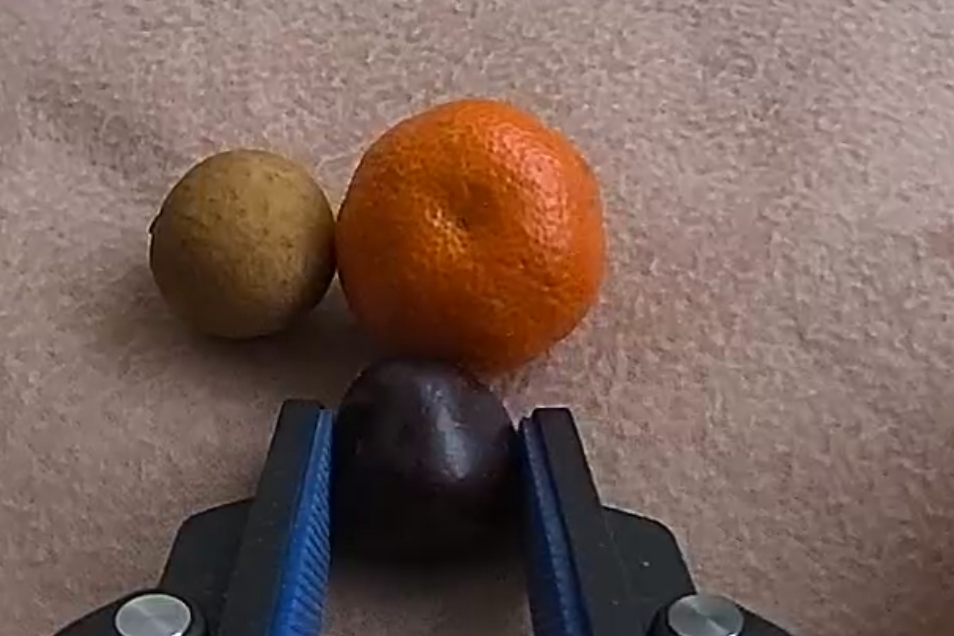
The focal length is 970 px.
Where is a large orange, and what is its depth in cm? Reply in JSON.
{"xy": [473, 251], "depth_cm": 11.9}
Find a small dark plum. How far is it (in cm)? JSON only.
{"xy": [421, 457], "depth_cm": 11.1}
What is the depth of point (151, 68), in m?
0.17
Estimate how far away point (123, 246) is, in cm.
15.0
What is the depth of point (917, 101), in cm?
16.1
